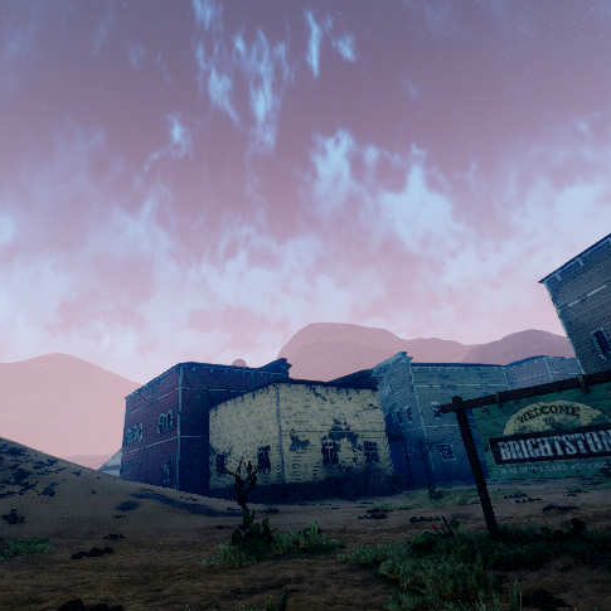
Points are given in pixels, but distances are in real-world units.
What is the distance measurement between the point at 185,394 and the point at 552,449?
32.5 meters

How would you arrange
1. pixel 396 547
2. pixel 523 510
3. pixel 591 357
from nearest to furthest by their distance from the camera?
pixel 396 547 → pixel 523 510 → pixel 591 357

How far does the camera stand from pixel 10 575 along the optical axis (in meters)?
7.09

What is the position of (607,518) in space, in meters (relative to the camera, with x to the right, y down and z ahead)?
(6.10, 4.30, 9.22)

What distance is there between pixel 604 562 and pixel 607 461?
4.01 feet

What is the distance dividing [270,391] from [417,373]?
881 inches

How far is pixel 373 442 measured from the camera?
31.7 meters

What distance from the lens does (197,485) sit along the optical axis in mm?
33314

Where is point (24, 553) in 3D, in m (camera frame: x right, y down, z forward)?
(-6.77, 5.94, 9.61)

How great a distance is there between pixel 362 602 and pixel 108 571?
191 inches

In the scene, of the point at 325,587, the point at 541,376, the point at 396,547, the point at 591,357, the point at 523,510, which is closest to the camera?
the point at 325,587

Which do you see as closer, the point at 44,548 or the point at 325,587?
the point at 325,587

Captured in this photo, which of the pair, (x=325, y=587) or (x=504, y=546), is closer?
(x=325, y=587)

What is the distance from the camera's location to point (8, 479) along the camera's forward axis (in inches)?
622

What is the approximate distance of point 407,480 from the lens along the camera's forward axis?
106 ft

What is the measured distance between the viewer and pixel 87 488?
16964 millimetres

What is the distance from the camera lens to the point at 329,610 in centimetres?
422

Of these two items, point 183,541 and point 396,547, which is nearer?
point 396,547

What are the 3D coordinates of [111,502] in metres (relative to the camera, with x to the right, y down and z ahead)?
(-7.67, 7.67, 15.85)

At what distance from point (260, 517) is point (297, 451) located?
12121 millimetres

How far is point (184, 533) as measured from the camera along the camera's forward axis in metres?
11.7

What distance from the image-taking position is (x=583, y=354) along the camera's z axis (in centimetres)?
2438

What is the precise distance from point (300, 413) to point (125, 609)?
78.0 feet
